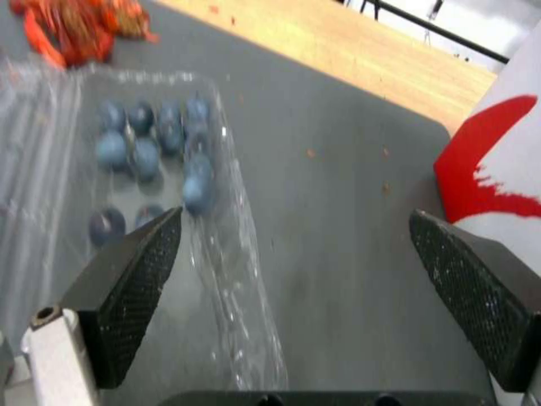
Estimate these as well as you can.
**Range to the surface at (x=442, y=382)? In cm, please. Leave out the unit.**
17.3

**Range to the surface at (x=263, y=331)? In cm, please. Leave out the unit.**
16.1

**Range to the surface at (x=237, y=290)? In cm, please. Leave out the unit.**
17.1

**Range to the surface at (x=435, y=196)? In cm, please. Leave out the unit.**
27.2

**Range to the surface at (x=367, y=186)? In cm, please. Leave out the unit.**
25.2

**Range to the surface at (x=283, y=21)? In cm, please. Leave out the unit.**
40.2

